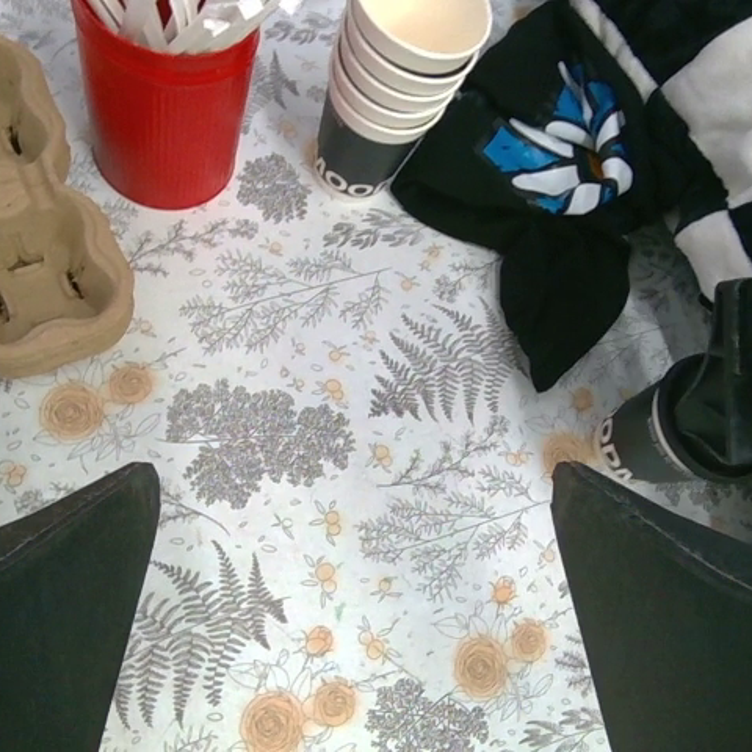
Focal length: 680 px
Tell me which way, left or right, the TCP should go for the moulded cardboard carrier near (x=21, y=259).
Left
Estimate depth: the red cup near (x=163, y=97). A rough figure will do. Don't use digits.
Thirty-nine centimetres
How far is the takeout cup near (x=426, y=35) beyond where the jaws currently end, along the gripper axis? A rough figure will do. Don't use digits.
Thirty-four centimetres
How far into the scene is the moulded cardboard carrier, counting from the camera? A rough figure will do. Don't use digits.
Forty-three centimetres
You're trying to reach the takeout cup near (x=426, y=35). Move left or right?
Right
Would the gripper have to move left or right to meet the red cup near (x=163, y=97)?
Left
